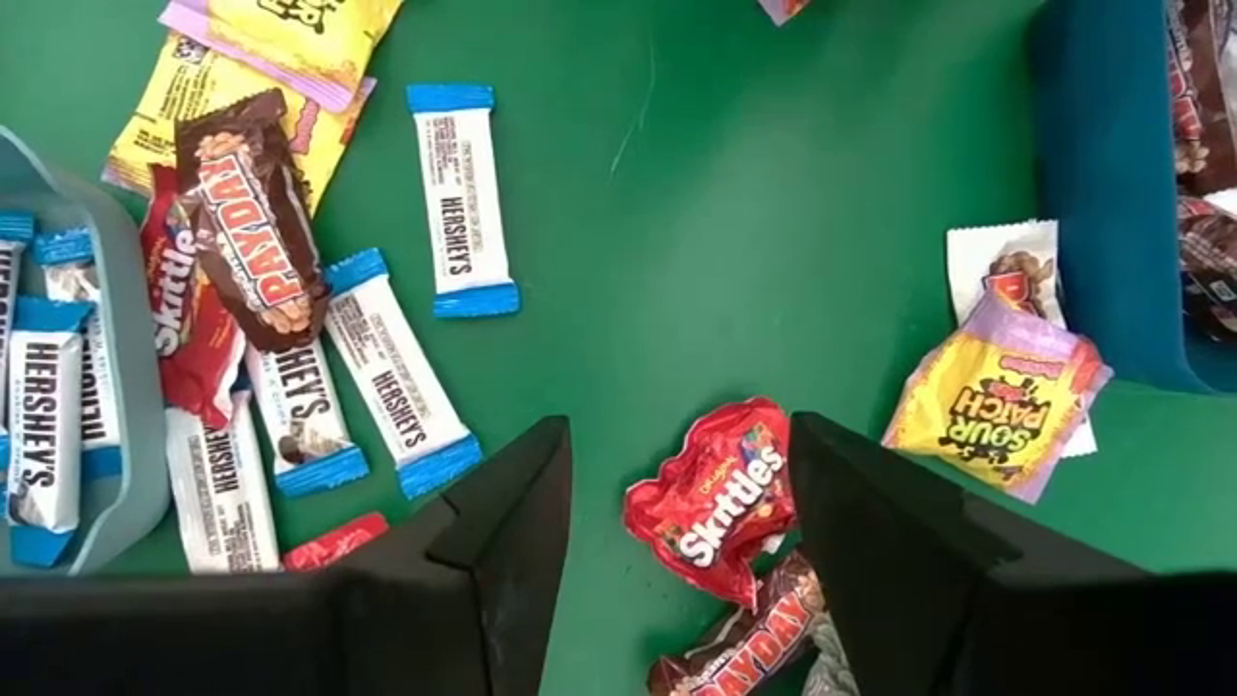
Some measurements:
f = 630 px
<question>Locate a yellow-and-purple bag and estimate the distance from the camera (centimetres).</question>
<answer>(996,403), 24.2 cm</answer>
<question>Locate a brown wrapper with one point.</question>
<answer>(254,213)</answer>
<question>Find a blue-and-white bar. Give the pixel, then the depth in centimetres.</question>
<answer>(460,200), 24.9 cm</answer>
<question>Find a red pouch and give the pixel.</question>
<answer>(719,497)</answer>
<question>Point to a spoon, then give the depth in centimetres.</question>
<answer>I can't spot any spoon.</answer>
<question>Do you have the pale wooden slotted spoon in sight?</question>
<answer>no</answer>
